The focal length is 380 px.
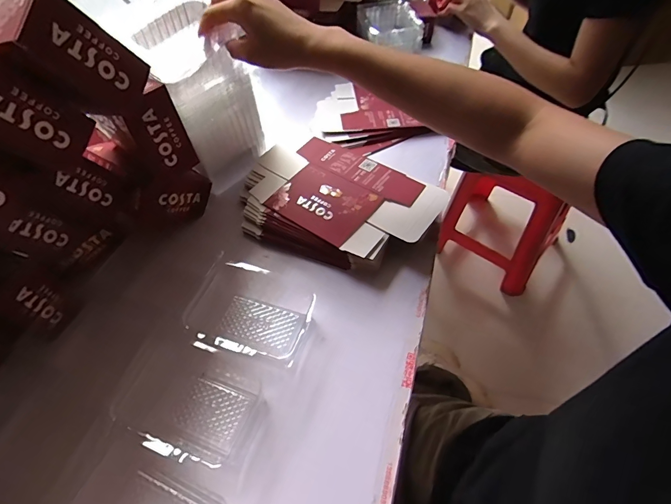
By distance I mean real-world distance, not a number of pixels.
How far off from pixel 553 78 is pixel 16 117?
79.5cm

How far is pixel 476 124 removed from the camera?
351 millimetres

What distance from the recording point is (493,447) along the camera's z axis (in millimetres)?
401

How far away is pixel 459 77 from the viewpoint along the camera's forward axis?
0.351 metres

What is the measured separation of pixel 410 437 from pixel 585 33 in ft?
2.186

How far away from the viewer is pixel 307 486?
0.317 m

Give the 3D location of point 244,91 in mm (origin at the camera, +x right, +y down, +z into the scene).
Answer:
(-111, -196, 459)

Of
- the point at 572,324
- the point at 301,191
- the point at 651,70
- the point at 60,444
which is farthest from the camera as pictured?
the point at 651,70

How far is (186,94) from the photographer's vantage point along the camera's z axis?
0.407m

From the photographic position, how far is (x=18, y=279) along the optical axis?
0.354 metres

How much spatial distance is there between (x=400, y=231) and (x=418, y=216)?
0.033 metres

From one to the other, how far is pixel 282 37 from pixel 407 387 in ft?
1.161

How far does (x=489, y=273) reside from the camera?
48.90 inches

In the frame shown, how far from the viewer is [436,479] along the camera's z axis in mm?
454

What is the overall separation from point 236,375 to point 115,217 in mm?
232

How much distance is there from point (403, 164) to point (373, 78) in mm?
204

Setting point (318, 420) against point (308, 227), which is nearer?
point (318, 420)

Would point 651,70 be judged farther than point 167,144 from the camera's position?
Yes

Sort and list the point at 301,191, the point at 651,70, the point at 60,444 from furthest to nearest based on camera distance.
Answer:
the point at 651,70
the point at 301,191
the point at 60,444

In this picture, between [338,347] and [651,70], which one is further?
[651,70]

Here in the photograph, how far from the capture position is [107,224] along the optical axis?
0.437 metres

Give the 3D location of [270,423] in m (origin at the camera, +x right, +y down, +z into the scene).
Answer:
(-0.059, 0.157, 0.345)

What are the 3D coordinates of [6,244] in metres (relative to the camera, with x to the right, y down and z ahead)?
(-0.293, -0.007, 0.336)
